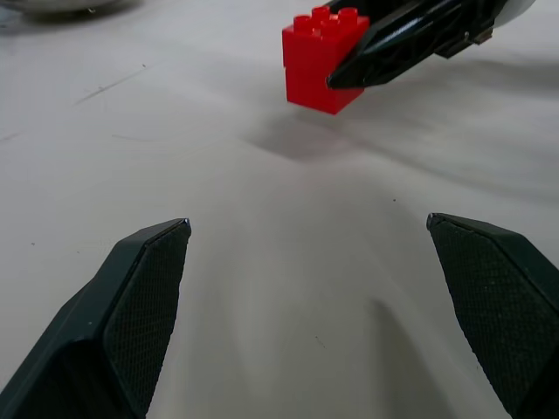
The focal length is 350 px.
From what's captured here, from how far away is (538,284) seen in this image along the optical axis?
61 millimetres

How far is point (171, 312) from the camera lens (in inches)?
3.35

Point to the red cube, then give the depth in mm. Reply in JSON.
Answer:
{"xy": [324, 58], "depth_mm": 154}

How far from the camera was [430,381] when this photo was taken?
0.105m

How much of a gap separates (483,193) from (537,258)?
4.13 inches

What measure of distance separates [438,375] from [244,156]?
0.470ft

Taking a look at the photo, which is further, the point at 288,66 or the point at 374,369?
the point at 288,66

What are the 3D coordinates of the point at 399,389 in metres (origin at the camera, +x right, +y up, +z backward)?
(0.037, -0.055, -0.105)

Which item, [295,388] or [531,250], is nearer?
[531,250]

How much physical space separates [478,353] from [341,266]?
0.065 metres

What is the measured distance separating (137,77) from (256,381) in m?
0.273

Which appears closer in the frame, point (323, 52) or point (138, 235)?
point (138, 235)

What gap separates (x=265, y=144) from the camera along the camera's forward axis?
0.206m

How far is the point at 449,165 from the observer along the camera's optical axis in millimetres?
178

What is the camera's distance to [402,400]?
102 mm

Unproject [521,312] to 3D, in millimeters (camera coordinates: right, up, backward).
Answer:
(46, -19, -64)

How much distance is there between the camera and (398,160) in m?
0.186

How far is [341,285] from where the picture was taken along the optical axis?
0.132 metres
